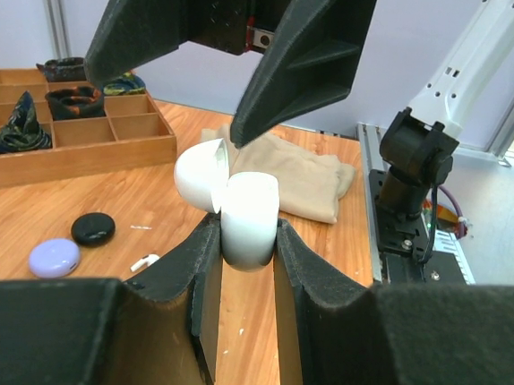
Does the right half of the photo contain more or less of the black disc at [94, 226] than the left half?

less

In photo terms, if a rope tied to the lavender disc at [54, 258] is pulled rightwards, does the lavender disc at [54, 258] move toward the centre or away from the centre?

toward the centre

